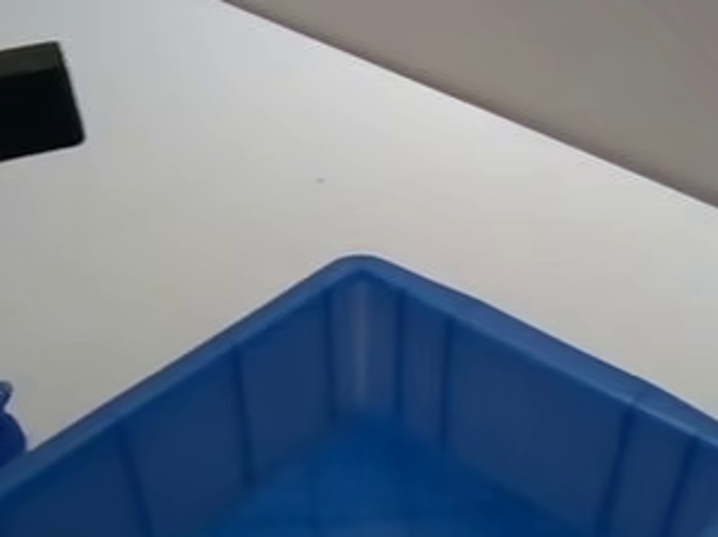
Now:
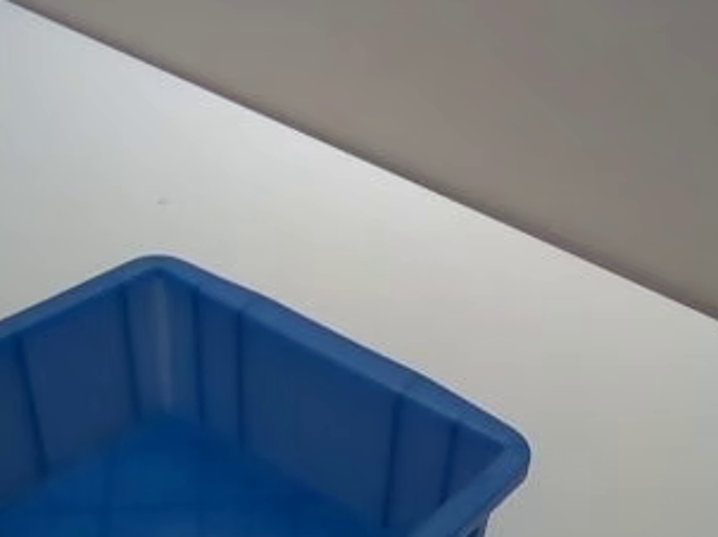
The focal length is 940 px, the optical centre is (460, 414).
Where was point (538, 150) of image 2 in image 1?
[716, 114]
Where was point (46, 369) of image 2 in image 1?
[258, 379]
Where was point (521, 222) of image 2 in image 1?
[693, 190]
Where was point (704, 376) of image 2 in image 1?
out of view
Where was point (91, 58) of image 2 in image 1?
[235, 27]
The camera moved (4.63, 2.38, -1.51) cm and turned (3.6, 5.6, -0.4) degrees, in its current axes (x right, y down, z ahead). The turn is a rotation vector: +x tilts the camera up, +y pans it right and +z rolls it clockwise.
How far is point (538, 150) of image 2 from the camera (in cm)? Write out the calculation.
In image 1: (716, 114)
Lens distortion: small
Without the rotation = (716, 114) rotated by (-3.6, -5.6, 0.4) degrees = (618, 185)
Parallax in x = 618 - 538 = 80 px
Pixels from centre = 618 - 460 = 158 px
Depth = (focal length * move right - pixels from centre * move ahead) / parallax = (940 * 4.63 - 158 * (-1.51)) / 80 = (4352.2 - (-238.58)) / 80 = 4590.78 / 80 = 57.4 cm
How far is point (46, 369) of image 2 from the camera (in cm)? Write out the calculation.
In image 1: (258, 379)
Lens distortion: small
Without the rotation = (258, 379) rotated by (-3.6, -5.6, 0.4) degrees = (160, 436)
Parallax in x = 160 - 46 = 114 px
Pixels from centre = 160 - 460 = -300 px
Depth = (focal length * move right - pixels from centre * move ahead) / parallax = (940 * 4.63 - (-300) * (-1.51)) / 114 = (4352.2 - 453) / 114 = 3899.2 / 114 = 34.2 cm
